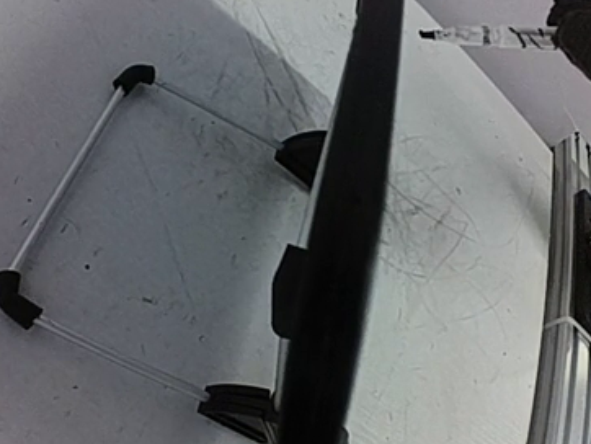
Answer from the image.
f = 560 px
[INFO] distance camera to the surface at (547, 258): 19.5 inches
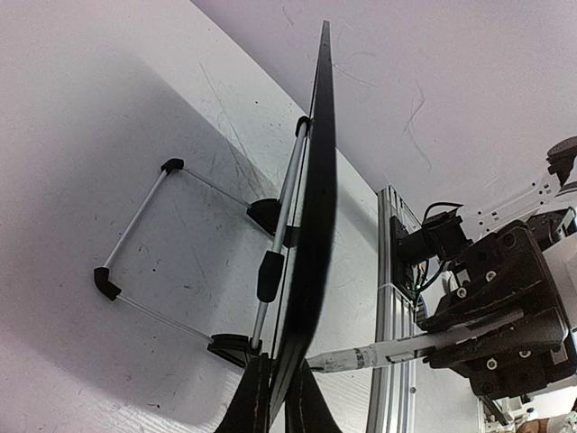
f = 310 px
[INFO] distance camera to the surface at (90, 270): 7.5 inches
